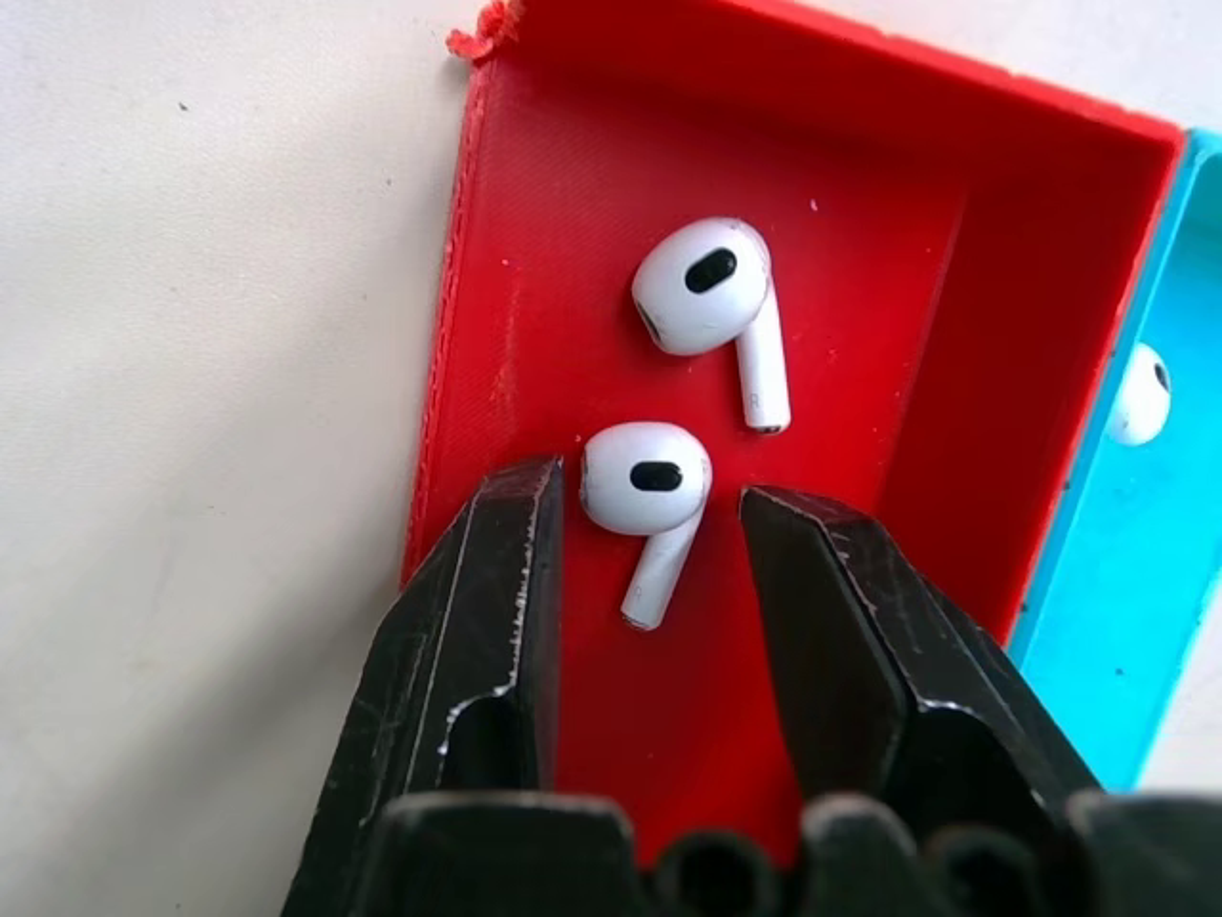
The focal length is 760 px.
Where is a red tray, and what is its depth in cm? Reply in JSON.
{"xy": [951, 209], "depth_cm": 10.5}
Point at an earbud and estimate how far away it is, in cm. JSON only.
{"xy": [646, 472], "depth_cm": 9.9}
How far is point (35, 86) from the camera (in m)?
0.09
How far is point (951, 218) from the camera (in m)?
0.10
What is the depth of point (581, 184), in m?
0.10
